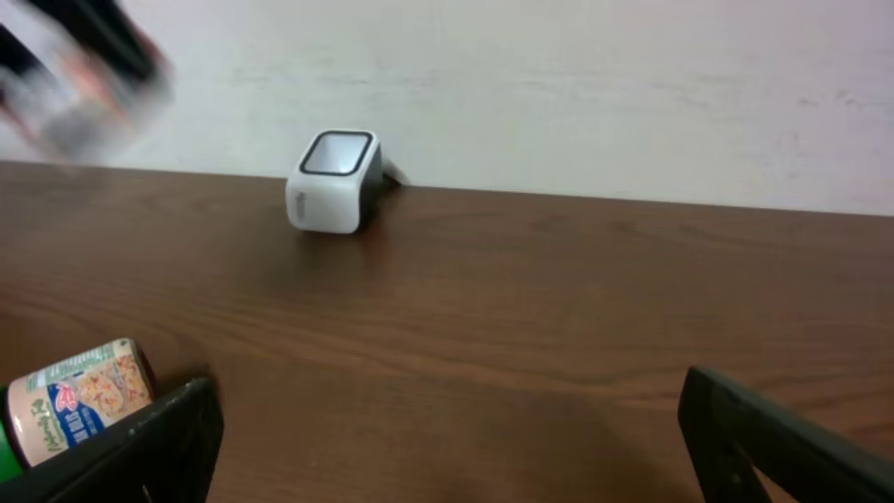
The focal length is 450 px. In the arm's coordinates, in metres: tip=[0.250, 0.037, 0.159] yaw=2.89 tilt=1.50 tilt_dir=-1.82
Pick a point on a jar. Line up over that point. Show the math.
Jar: pixel (78, 396)
Spot straight below the gripper: below the picture
Offset right in the picture ≈ -0.200 m
Offset up in the picture ≈ 0.107 m
Picture right, in the arm's axes = (cos(yaw), sin(yaw)) = (cos(2.89), sin(2.89)) = (-0.969, 0.249)
Picture up, in the arm's axes = (-sin(yaw), cos(yaw)) = (-0.249, -0.969)
Move = offset right × picture right + offset up × picture up = -0.200 × (-0.969, 0.249) + 0.107 × (-0.249, -0.969) = (0.167, -0.153) m
Goal = tip + move = (0.250, 0.037) + (0.167, -0.153) = (0.417, -0.116) m
Length of the move = √(0.167² + (-0.153)²) = 0.226 m
Lined up to begin with (within 0.02 m)? 0.226 ≥ 0.02, so no
